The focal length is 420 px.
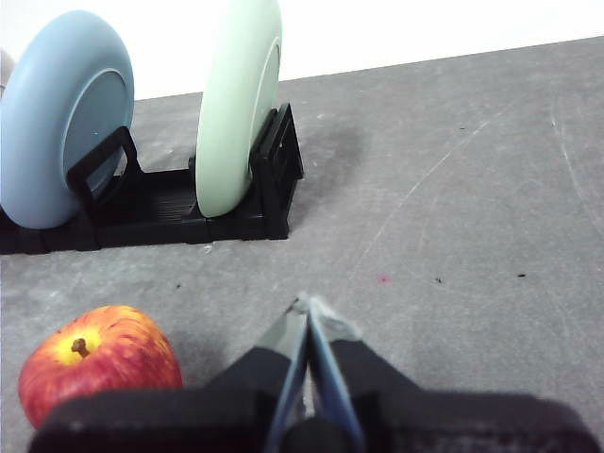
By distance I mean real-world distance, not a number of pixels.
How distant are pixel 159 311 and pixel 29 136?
0.16 meters

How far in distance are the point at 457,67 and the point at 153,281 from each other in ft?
1.79

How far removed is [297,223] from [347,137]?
179 millimetres

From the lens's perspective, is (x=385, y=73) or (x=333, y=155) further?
(x=385, y=73)

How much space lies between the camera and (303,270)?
0.32 metres

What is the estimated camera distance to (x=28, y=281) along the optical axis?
369mm

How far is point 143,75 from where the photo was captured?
785 mm

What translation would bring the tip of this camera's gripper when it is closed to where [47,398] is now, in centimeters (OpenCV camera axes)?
(-11.4, 5.0, 5.3)

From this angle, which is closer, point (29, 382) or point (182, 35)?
point (29, 382)

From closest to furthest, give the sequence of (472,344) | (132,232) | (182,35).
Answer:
(472,344) → (132,232) → (182,35)

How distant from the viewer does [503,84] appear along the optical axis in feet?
1.85

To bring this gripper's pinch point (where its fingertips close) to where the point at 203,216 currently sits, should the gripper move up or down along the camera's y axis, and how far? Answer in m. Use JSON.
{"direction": "up", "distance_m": 0.033}

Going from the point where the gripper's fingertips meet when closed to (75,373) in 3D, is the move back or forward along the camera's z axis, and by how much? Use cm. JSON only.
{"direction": "forward", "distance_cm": 5.7}

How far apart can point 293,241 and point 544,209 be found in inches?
7.88

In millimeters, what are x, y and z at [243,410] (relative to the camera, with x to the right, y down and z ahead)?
(-8, 23, 54)

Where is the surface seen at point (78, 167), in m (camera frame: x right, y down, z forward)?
(-0.198, -0.050, 0.367)

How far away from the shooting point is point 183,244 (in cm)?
38.2

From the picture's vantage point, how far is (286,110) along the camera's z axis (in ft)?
1.31

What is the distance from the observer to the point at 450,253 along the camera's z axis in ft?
1.02

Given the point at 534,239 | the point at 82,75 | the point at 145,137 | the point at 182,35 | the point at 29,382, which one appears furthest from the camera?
the point at 182,35

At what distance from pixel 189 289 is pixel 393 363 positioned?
16.7cm

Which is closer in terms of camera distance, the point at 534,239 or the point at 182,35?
the point at 534,239

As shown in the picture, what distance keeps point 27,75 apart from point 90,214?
130 millimetres

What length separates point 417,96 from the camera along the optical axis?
580 mm

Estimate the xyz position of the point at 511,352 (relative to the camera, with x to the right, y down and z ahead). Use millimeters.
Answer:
(112, 71, 237)

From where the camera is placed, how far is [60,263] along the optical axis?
387 mm

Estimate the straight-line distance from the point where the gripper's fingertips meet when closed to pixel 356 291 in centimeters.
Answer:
16.7
